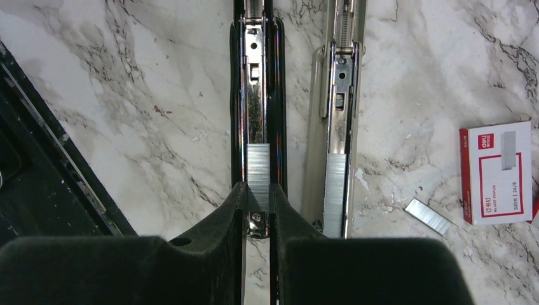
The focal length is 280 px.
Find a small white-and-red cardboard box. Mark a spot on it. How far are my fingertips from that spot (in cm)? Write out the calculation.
Where the fingertips would meet: pixel (261, 189), depth ≈ 14.9 cm
Small white-and-red cardboard box: pixel (494, 144), depth ≈ 18.2 cm
Ahead = object depth - fingertip depth = 18.2 - 14.9 = 3.3 cm
Right of the fingertips ≈ 15.4 cm
Down from the fingertips ≈ -2.5 cm
Total distance = √(ahead² + right² + down²) = √(3.3² + 15.4² + (-2.5)²) = 15.9 cm
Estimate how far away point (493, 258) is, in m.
0.203
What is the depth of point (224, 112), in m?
0.203
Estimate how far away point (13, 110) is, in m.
0.219
